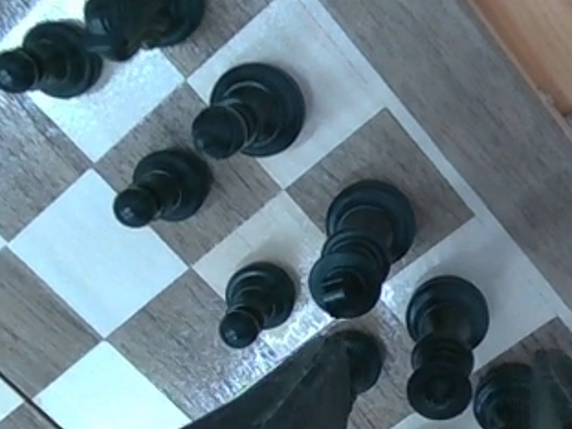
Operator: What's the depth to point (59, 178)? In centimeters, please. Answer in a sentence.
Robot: The range from the camera to point (59, 178) is 19.1 cm.
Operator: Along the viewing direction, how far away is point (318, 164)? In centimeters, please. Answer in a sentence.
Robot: The range from the camera to point (318, 164) is 17.5 cm.
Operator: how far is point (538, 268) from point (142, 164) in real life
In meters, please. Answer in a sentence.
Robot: Point (538, 268) lies at a distance from point (142, 164) of about 0.089 m.
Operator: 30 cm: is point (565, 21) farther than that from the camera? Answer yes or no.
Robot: No.
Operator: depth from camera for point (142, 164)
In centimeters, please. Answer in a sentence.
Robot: The distance between the lens and point (142, 164) is 18.0 cm.
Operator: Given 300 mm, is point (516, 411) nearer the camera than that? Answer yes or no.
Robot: Yes.
